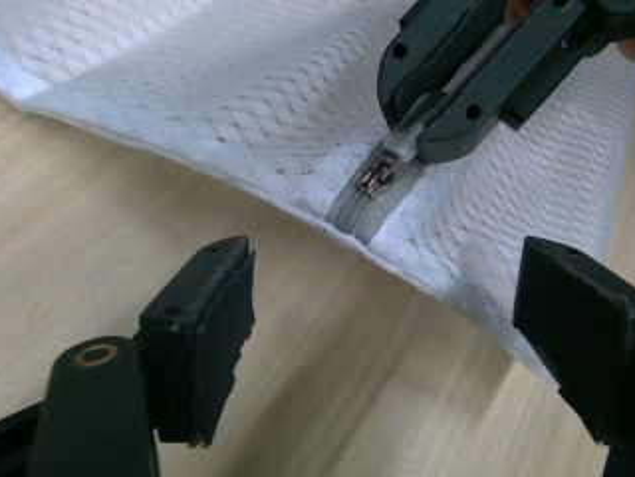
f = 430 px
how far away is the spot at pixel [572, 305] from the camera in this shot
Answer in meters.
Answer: 0.078 m.
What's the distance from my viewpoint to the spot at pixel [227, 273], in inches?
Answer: 3.2 in.
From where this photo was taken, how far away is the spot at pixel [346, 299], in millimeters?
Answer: 144 mm.
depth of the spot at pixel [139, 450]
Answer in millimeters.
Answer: 48 mm.
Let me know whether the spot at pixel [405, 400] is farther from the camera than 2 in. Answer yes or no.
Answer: Yes.
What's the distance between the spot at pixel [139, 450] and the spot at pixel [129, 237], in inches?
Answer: 4.0 in.
